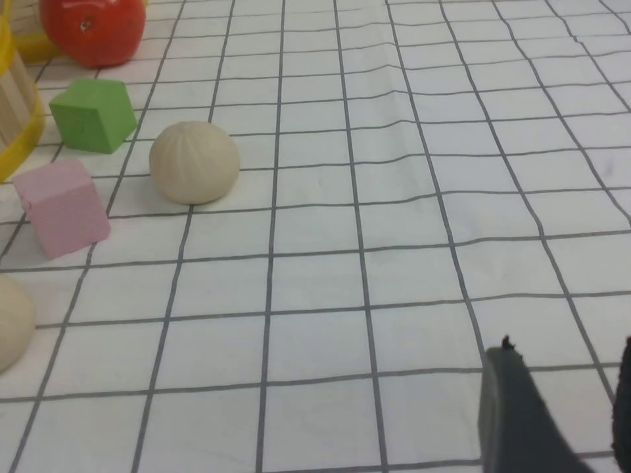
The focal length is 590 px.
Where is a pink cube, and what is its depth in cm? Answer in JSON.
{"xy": [57, 192], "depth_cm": 30.1}
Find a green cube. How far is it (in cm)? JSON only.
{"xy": [93, 112], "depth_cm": 37.1}
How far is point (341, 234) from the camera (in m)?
0.325
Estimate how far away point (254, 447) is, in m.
0.236
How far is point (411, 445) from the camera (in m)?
0.233
